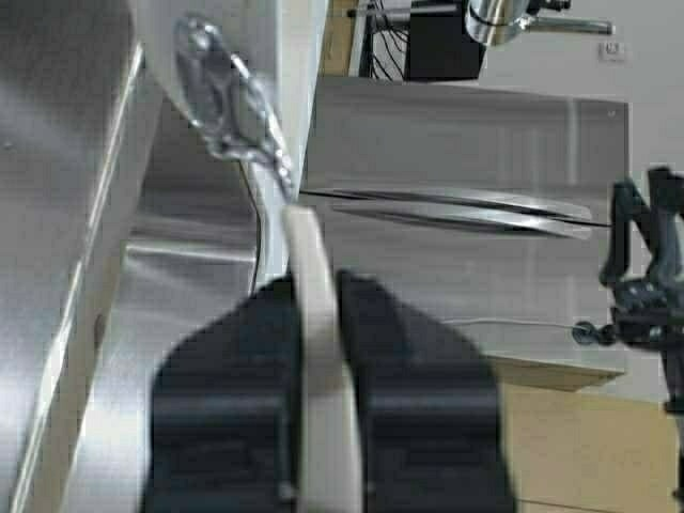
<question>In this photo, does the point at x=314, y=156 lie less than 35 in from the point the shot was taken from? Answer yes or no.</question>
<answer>No.</answer>
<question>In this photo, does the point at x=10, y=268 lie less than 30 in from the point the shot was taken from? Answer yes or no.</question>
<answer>Yes.</answer>
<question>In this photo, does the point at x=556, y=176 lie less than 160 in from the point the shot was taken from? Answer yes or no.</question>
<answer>Yes.</answer>
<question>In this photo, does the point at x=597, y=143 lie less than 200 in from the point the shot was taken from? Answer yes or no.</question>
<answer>Yes.</answer>
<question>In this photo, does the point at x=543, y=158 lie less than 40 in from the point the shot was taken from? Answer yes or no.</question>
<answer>No.</answer>
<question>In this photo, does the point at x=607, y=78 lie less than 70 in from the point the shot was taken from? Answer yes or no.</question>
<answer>No.</answer>
